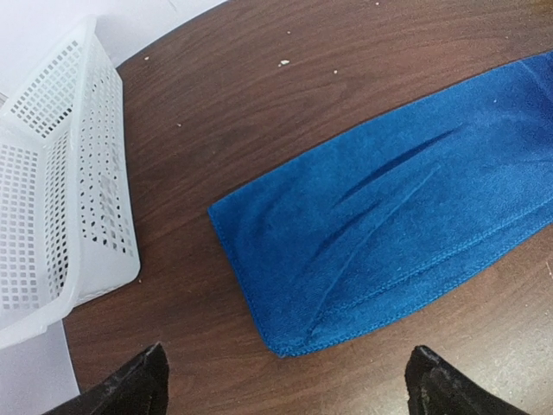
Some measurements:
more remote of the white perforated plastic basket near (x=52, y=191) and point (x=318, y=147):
white perforated plastic basket near (x=52, y=191)
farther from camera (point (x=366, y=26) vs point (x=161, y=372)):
point (x=366, y=26)
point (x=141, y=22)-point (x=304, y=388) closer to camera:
point (x=304, y=388)
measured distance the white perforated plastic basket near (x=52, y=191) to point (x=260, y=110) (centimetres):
32.0
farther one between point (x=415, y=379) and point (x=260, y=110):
point (x=260, y=110)
